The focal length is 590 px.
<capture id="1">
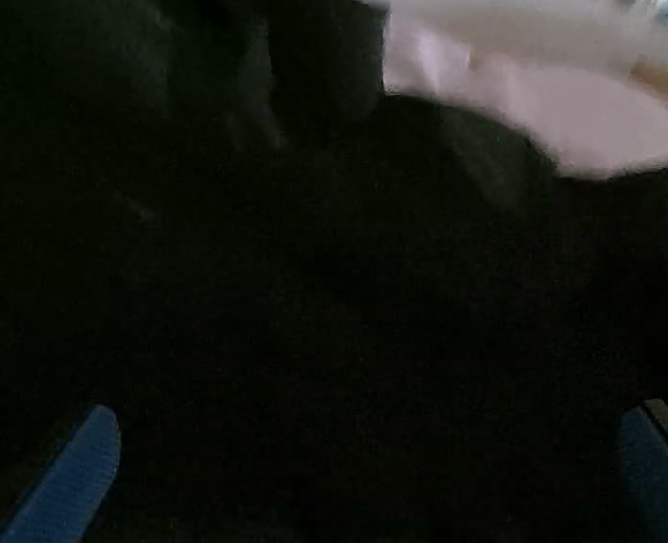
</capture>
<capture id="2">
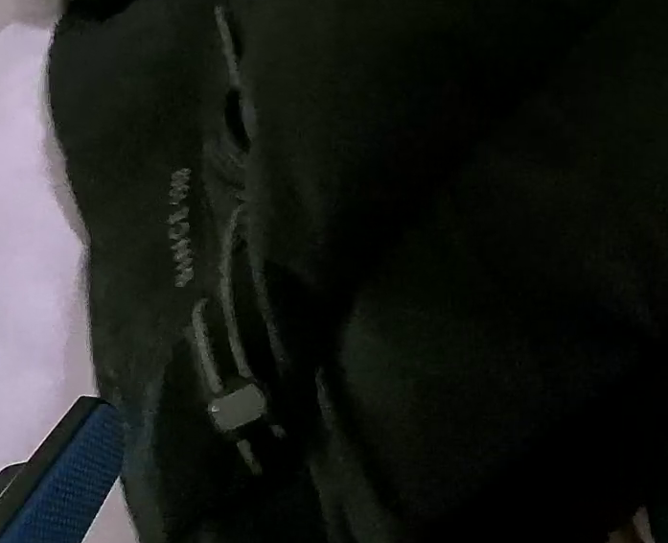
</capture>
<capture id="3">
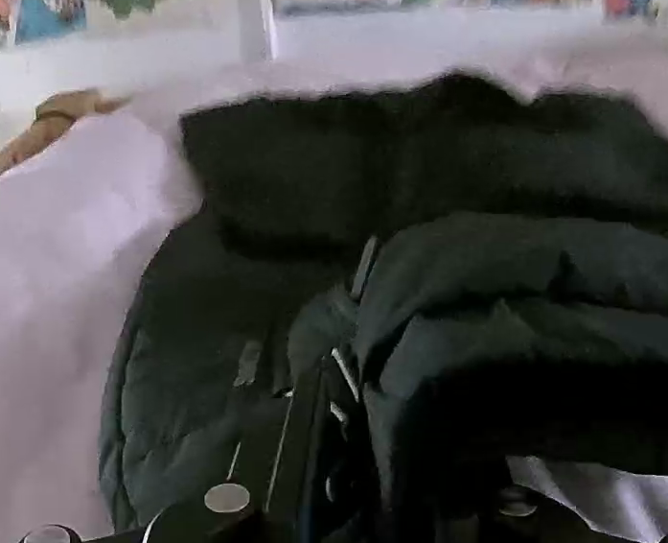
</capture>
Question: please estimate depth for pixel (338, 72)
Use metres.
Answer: 0.755 m.

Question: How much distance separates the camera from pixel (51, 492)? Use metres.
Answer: 0.236 m.

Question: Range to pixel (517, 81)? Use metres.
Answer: 0.759 m.

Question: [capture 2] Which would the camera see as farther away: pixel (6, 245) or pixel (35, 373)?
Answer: Pixel (6, 245).

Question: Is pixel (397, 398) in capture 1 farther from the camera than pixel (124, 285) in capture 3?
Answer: No.

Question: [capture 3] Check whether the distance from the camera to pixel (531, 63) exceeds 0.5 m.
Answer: Yes.

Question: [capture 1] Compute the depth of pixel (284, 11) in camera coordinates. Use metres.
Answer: 0.321 m.

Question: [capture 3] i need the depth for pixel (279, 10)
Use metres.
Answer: 0.834 m.

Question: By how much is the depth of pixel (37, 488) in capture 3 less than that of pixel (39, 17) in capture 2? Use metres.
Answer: 0.132 m.

